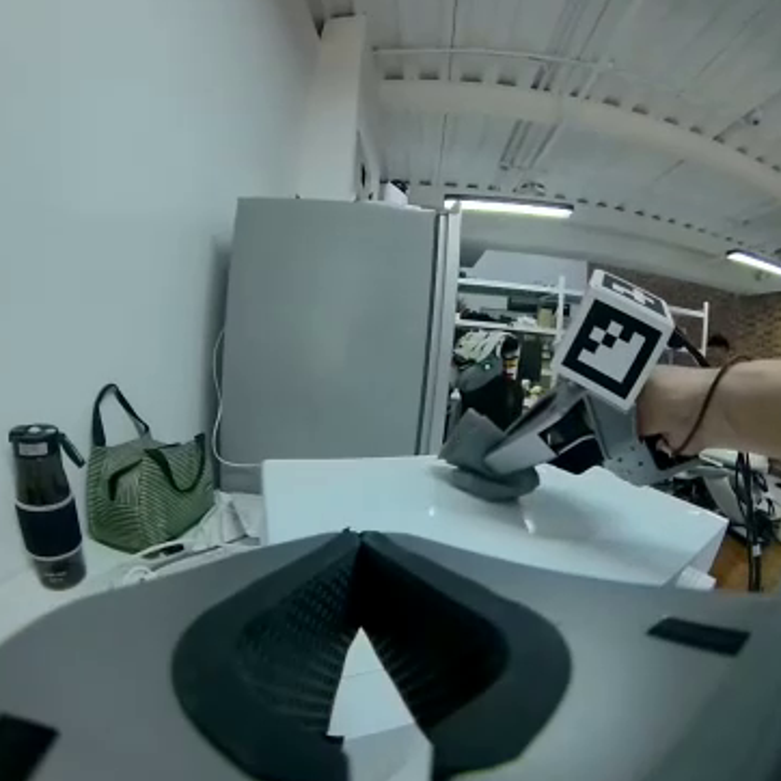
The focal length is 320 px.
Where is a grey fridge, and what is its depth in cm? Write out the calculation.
Location: (339, 290)
Opposite edges: (224, 328), (452, 342)
Apparent size = √((452 - 224)² + (342 - 328)²) = 228 px
Real size ≈ 63.5 cm
Depth = focal length · real size / apparent size = 320 · 63.5 / 228 = 89.1 cm
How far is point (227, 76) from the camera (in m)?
0.843
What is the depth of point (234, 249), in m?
0.863
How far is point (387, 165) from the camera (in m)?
3.431
